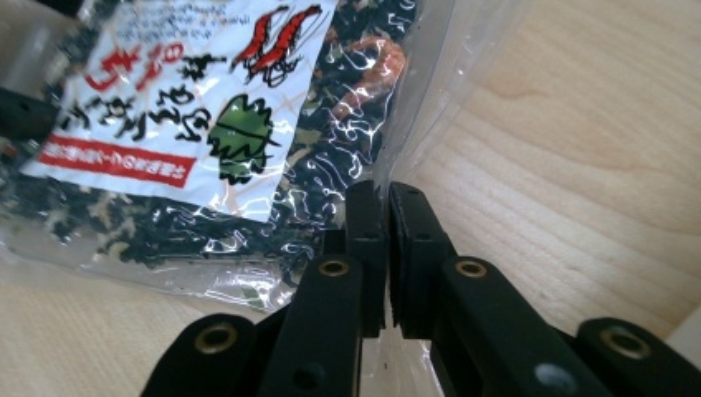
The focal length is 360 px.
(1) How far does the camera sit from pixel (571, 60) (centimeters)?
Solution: about 16.0 cm
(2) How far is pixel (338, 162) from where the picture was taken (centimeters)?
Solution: about 12.9 cm
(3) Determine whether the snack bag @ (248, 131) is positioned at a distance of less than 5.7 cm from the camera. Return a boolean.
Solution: false
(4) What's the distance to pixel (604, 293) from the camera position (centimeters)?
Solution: about 13.0 cm
